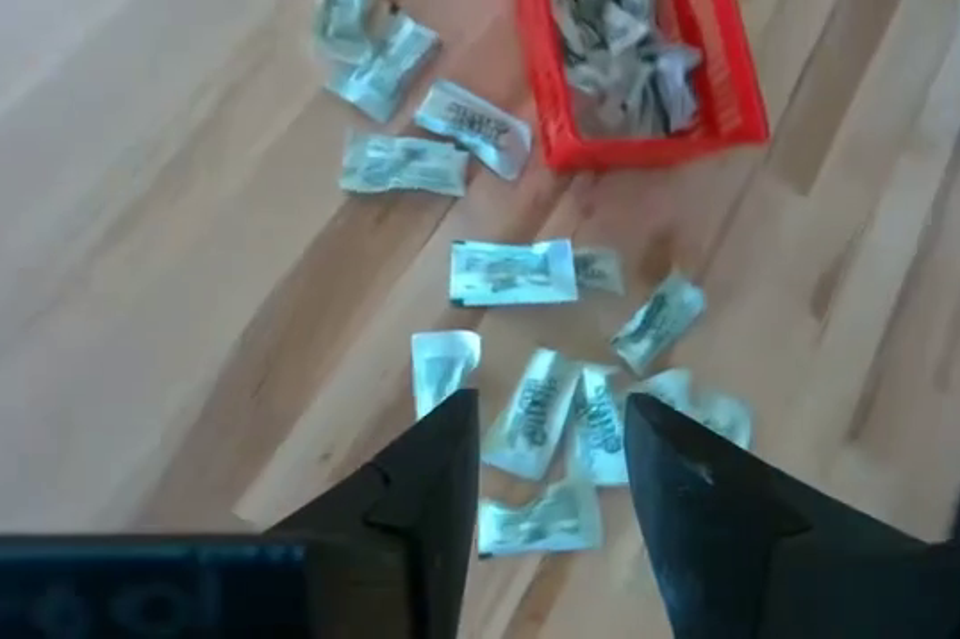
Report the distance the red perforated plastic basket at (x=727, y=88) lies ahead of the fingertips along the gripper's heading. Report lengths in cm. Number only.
23.6

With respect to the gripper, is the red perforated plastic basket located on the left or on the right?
right

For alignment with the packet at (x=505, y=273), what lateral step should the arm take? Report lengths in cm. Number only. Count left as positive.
1.2

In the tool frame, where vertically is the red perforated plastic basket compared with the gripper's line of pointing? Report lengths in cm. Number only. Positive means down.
-6.8

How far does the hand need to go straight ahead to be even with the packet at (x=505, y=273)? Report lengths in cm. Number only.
18.1

